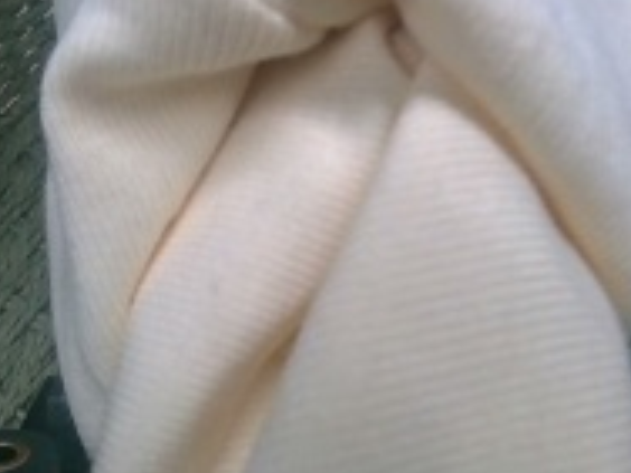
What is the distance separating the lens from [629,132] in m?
0.064

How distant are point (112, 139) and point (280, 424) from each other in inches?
1.16

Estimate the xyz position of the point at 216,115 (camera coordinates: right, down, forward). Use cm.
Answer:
(-0.9, -1.1, 6.6)

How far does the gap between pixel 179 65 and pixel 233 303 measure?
0.82 inches

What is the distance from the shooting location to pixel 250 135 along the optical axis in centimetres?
6.7

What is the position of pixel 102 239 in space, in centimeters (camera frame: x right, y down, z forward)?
(-2.0, 0.0, 6.6)

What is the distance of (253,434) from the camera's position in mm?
66

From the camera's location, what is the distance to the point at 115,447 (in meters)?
0.065

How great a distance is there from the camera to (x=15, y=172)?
0.246 metres

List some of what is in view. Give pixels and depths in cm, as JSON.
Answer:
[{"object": "cream cloth", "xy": [360, 303], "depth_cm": 6.1}]

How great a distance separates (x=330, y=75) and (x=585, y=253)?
1.03 inches

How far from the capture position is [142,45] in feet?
0.202

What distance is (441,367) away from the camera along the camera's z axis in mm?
59

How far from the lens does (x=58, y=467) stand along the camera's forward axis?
2.83 inches
